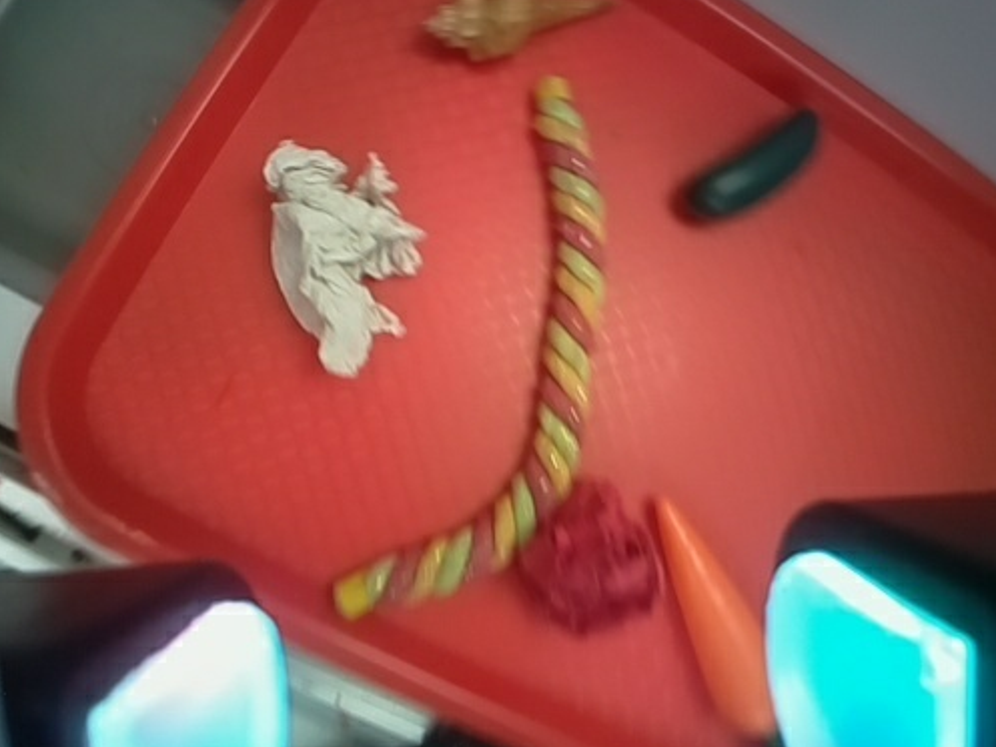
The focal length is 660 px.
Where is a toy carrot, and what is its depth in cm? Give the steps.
Location: (724, 631)
Endpoints: (692, 530), (761, 735)
Size in pixels = sqrt((761 - 692)^2 + (735 - 530)^2) = 216 px
Actual size: about 8.1 cm
Depth = focal length * actual size / size in pixels = 660 * 8.1 / 216 = 24.8 cm
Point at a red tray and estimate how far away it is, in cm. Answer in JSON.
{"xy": [884, 331], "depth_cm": 27.9}
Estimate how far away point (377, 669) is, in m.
0.216
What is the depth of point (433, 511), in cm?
23.4
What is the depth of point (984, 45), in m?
0.231
